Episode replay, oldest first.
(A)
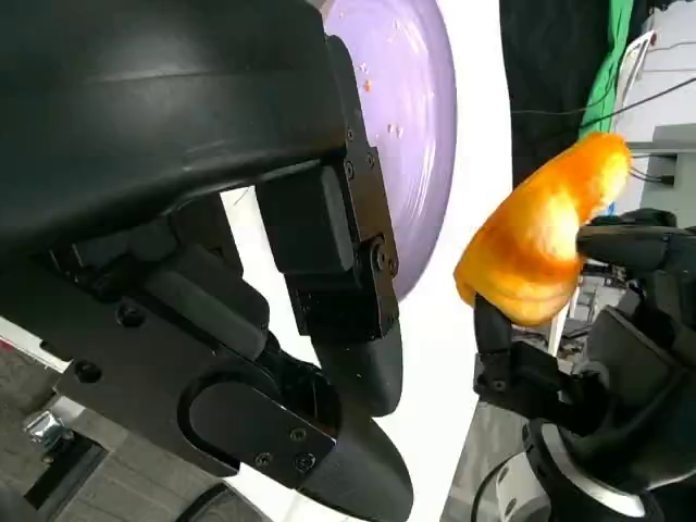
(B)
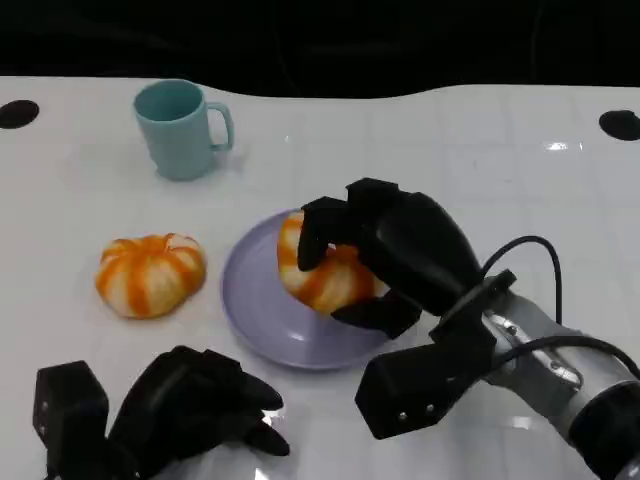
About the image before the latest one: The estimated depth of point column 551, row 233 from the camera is 7.2 inches.
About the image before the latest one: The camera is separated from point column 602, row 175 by 7.1 inches.
